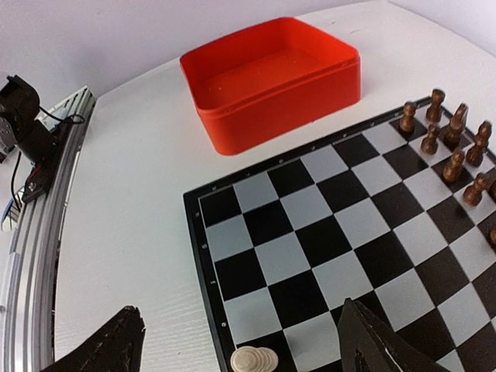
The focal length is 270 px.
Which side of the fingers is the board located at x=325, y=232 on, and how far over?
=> 6.1 cm to the right.
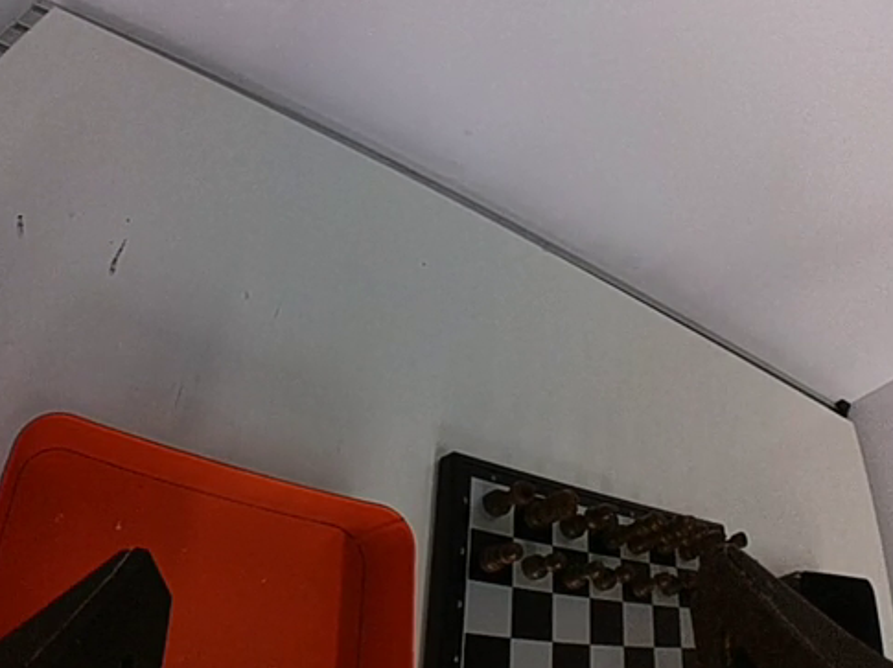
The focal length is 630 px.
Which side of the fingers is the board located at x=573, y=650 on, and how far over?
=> 8.9 cm to the right.
